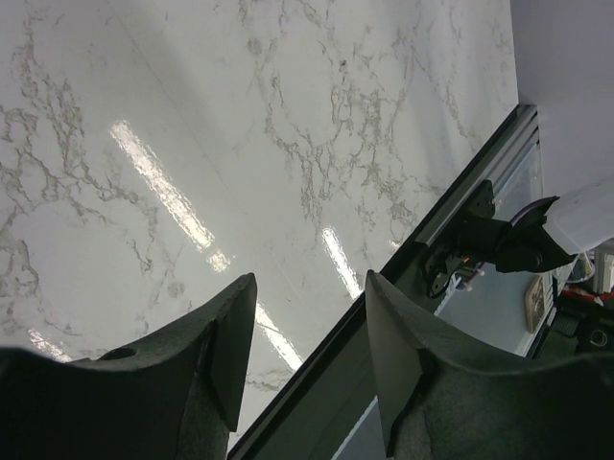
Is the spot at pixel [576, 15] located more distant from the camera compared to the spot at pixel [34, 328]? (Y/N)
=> Y
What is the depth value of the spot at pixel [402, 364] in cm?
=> 8.8 centimetres
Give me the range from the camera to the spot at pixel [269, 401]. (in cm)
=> 37.4 centimetres
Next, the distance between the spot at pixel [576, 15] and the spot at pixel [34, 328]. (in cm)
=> 74.0 centimetres
